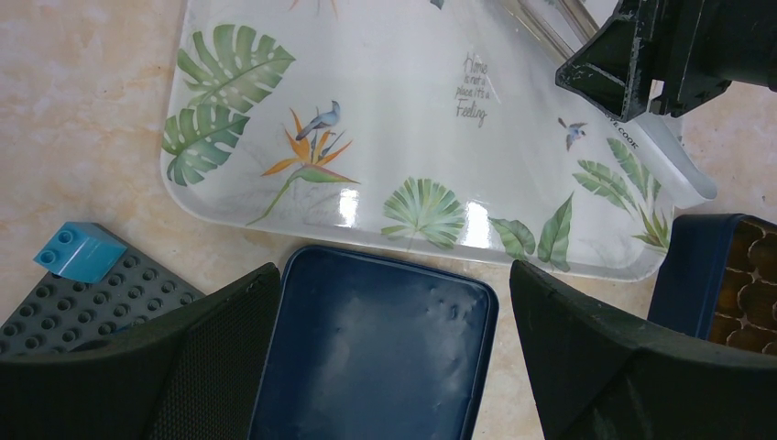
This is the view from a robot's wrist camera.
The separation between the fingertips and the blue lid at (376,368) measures 21 cm.
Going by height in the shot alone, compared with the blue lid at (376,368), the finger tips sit higher.
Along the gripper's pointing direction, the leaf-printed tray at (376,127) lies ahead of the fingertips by 19 cm.
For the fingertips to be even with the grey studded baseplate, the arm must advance 5 cm.
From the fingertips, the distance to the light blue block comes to 24 cm.
